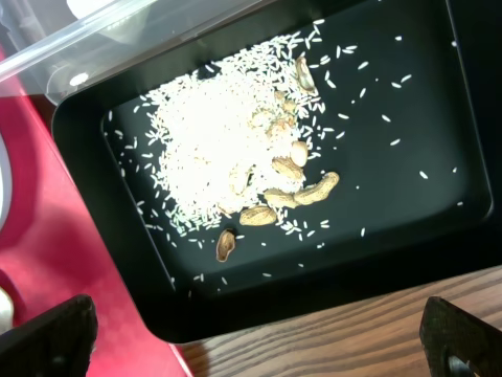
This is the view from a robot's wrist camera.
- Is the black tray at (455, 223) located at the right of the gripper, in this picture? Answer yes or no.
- yes
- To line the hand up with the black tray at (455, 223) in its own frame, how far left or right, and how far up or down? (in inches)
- The gripper should go 5.4in right and 2.0in down.
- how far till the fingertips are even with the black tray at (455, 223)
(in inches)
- That'd be 5.3in.
